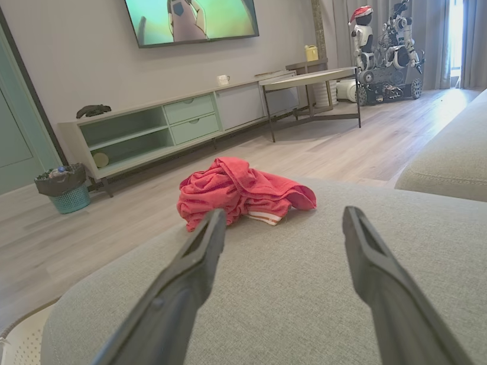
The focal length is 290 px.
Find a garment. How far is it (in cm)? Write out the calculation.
Location: (254, 193)
Opposite edges: (180, 196), (306, 186)
Size in pixels = sqrt((306 - 180)^2 + (196 - 186)^2) = 126 px
Real size ≈ 18.2 cm
Depth = focal length * real size / size in pixels = 290 * 18.2 / 126 = 41.9 cm
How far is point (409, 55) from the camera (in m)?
3.023
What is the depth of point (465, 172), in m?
0.541
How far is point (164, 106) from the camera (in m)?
2.023
